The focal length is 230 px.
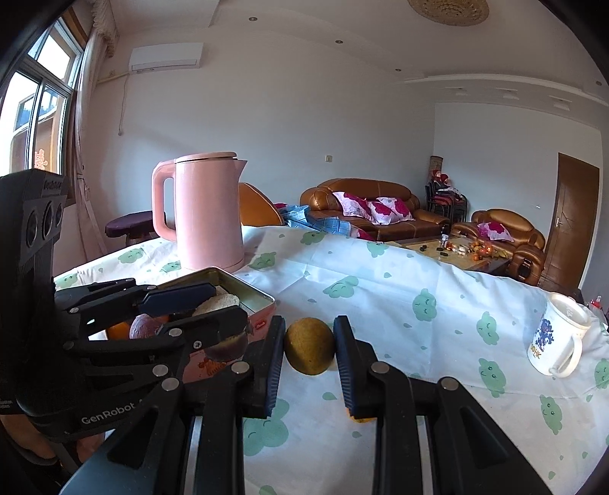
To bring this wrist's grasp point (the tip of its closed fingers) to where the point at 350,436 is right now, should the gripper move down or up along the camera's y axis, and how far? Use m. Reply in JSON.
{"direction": "down", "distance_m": 0.113}

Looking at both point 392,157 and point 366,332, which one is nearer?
point 366,332

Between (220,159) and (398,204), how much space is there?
9.854 ft

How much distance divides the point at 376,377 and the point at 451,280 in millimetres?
359

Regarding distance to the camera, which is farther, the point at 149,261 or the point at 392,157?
the point at 392,157

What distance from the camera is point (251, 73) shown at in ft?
6.391

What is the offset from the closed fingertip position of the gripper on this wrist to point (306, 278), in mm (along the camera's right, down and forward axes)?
(-3, -7, 301)

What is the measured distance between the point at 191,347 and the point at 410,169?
4367mm

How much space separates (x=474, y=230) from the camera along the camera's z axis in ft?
8.760

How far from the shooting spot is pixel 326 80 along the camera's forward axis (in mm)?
2383

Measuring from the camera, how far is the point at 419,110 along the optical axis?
332.2cm

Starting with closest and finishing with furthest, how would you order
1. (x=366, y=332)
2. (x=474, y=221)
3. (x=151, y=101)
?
(x=366, y=332)
(x=151, y=101)
(x=474, y=221)

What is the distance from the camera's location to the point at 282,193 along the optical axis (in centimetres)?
271.2

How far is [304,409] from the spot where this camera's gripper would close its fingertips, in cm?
11.3

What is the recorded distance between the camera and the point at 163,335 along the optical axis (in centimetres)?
9.3

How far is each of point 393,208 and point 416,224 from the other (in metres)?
0.391

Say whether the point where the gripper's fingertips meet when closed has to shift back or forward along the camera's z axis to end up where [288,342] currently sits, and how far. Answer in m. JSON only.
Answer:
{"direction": "back", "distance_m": 0.022}

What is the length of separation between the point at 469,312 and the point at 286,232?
398mm

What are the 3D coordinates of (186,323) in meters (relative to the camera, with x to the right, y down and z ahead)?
(-0.062, 0.032, 0.106)

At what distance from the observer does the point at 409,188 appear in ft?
12.451

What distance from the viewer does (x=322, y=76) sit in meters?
2.336

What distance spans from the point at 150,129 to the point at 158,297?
2.560 metres

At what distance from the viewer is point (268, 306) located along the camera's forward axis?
0.858 ft

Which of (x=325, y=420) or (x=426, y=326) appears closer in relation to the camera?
(x=325, y=420)

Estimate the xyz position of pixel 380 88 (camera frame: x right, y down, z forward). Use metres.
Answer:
(1.145, -2.732, 2.795)

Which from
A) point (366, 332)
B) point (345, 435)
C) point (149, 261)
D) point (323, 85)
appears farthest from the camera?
point (323, 85)

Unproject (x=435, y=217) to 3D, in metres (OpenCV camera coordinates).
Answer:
(1.936, -0.679, 3.127)
